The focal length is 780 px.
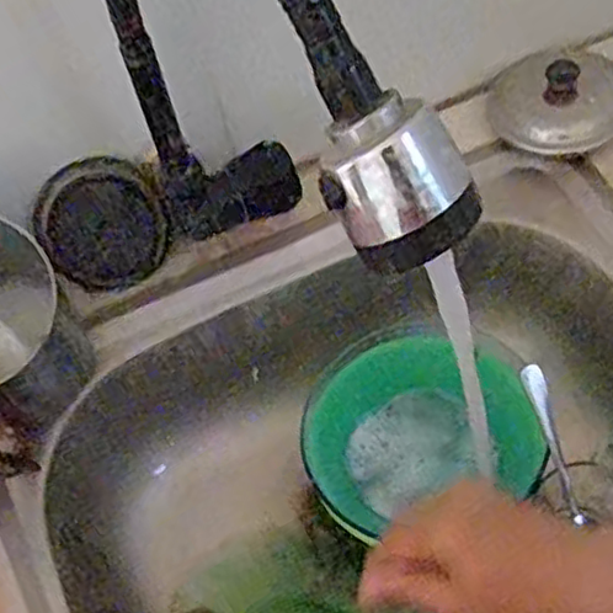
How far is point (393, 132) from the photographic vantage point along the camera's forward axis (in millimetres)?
276

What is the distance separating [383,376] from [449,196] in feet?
1.07

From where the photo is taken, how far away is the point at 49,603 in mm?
461

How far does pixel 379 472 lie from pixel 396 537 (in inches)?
7.05

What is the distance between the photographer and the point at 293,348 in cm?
61.3

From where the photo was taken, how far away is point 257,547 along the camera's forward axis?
0.56 meters

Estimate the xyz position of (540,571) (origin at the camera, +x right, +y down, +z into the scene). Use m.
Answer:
(0.115, 0.129, 0.359)

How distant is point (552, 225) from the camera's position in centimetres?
58.1

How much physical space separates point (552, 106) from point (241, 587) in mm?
424

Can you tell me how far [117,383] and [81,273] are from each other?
7.7 centimetres

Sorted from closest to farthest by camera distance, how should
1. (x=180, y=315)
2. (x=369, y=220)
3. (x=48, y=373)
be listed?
1. (x=369, y=220)
2. (x=48, y=373)
3. (x=180, y=315)

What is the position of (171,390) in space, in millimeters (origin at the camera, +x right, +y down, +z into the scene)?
(-99, 64, 580)

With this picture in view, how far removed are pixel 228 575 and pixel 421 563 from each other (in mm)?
204

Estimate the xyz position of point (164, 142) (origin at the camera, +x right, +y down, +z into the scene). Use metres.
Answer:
(-0.082, -0.092, 0.486)

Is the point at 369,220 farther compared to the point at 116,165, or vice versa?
the point at 116,165

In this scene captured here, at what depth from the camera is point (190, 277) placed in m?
0.58

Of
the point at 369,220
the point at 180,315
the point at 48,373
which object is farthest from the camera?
the point at 180,315

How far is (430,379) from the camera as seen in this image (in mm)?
601

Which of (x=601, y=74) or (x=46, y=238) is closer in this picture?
(x=46, y=238)

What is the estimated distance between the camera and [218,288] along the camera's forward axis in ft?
1.92

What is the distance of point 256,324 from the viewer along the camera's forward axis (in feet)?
1.97

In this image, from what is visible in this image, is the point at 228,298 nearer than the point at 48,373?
No

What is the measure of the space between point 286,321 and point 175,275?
89mm
